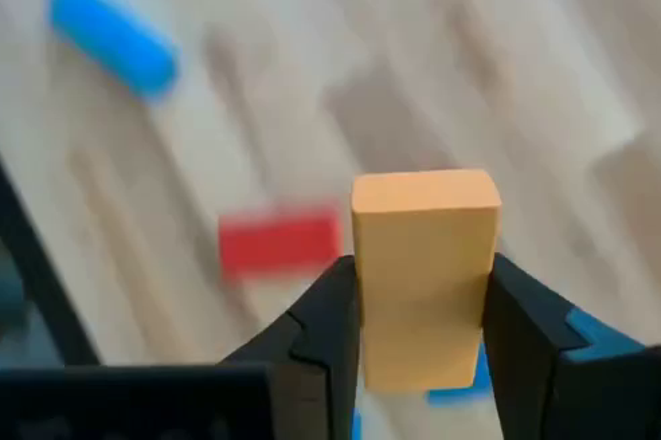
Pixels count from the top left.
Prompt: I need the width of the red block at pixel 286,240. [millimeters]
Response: 30 mm

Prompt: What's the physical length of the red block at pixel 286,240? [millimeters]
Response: 62 mm

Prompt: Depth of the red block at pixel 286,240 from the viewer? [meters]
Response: 0.224 m

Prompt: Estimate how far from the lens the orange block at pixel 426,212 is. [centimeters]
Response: 8.1 cm

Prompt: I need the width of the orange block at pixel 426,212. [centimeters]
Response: 2.6 cm

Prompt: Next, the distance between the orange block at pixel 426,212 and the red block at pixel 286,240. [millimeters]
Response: 154 mm

